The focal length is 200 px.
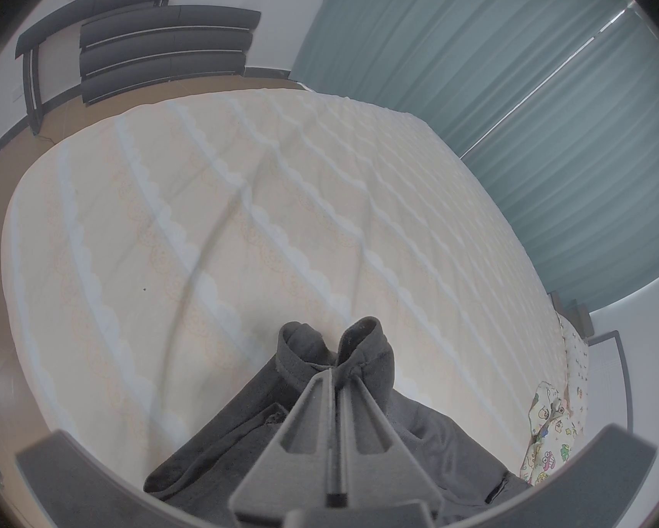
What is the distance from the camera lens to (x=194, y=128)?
0.187m

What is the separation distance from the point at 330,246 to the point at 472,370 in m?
0.259

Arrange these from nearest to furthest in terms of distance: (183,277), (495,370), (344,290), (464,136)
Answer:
(183,277) → (344,290) → (495,370) → (464,136)

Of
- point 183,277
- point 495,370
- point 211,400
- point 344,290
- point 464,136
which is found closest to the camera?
point 211,400

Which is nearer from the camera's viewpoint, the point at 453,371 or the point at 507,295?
the point at 453,371

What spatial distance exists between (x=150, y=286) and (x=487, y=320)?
45.1 cm

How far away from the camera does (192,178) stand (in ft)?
0.538

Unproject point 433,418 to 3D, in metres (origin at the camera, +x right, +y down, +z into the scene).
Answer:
(0.095, 0.140, 0.138)

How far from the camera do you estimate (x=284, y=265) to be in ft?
0.556

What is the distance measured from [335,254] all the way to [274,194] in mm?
90

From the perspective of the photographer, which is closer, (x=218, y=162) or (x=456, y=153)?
(x=218, y=162)

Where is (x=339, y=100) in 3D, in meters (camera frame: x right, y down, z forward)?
(0.024, -0.427, 0.435)

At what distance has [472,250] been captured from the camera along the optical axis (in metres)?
0.376

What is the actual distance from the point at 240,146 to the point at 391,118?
0.625 m

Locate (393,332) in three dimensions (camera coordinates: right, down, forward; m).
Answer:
(0.064, 0.068, 0.188)

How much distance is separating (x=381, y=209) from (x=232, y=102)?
0.923 feet

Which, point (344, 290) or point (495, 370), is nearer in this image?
point (344, 290)

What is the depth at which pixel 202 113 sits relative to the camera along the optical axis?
0.663 feet

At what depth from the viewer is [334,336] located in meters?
0.159

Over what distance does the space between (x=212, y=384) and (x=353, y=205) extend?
0.234m

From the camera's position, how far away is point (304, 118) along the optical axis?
0.303 metres

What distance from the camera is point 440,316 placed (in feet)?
0.757

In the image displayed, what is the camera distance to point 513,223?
3.535 feet
